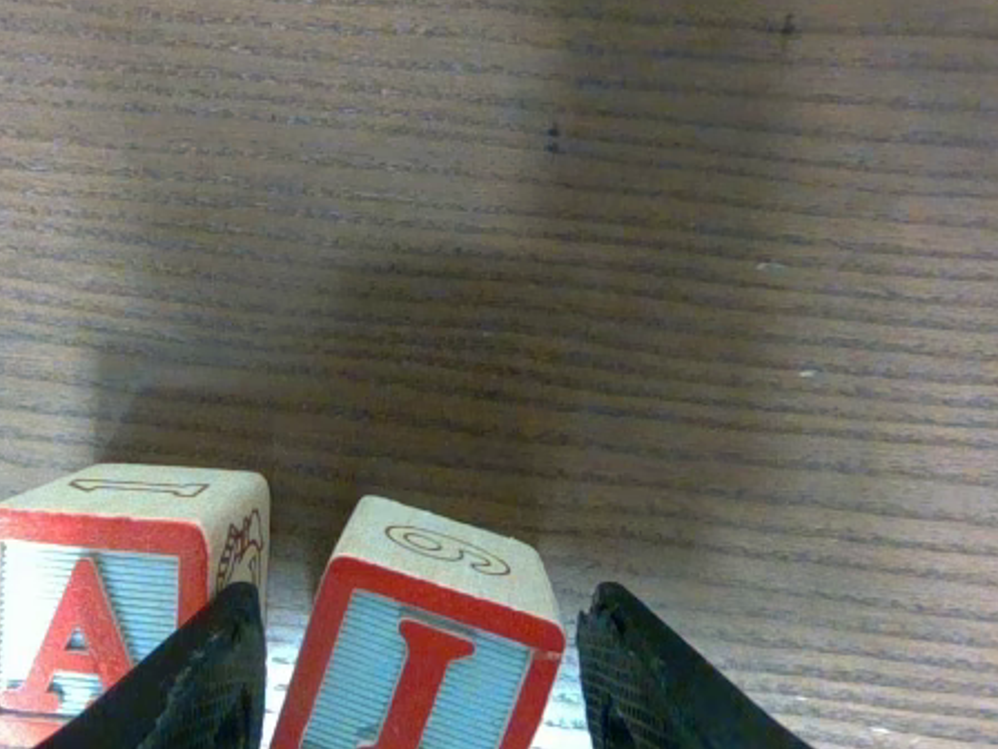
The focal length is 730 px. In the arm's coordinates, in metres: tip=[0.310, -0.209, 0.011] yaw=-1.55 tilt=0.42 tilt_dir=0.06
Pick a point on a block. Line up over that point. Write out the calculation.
Block: at (96, 623)
Going straight down, the gripper lands at: (408, 627)
Gap right in the image ≈ -0.038 m
Gap up in the image ≈ 0.003 m
Image right, in the arm's axes = (cos(yaw), sin(yaw)) = (cos(-1.55), sin(-1.55)) = (0.021, -1.000)
Image up, in the arm's axes = (-sin(yaw), cos(yaw)) = (1.000, 0.021)
Move = gap right × image right + gap up × image up = -0.038 × (0.021, -1.000) + 0.003 × (1.000, 0.021) = (0.002, 0.038) m
Target = tip + move = (0.310, -0.209) + (0.002, 0.038) = (0.312, -0.171) m
Length of the move = √(0.002² + 0.038²) = 0.038 m
Lined up before moving (within 0.02 m)? 0.038 ≥ 0.02, so no
